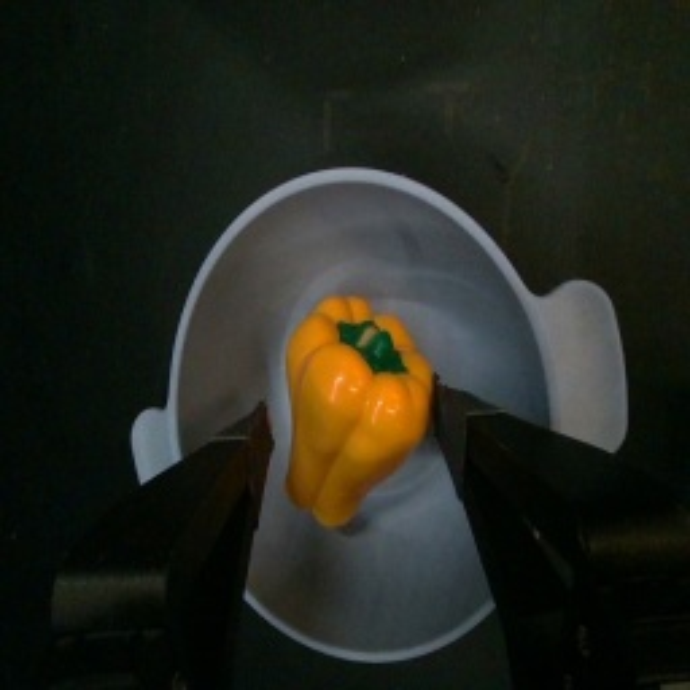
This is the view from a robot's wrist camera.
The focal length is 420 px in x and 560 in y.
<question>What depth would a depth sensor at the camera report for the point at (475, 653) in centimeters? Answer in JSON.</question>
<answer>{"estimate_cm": 19.7}</answer>
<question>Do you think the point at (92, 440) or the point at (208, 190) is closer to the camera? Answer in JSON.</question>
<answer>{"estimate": "point at (208, 190)"}</answer>
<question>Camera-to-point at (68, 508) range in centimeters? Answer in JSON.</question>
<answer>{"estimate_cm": 27.0}</answer>
